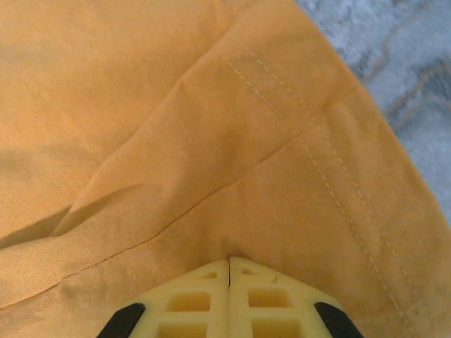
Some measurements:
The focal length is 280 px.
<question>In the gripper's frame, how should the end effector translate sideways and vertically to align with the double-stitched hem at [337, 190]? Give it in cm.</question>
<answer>3.9 right / 2.3 up</answer>
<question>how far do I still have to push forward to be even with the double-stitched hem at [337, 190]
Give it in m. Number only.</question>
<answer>0.015</answer>
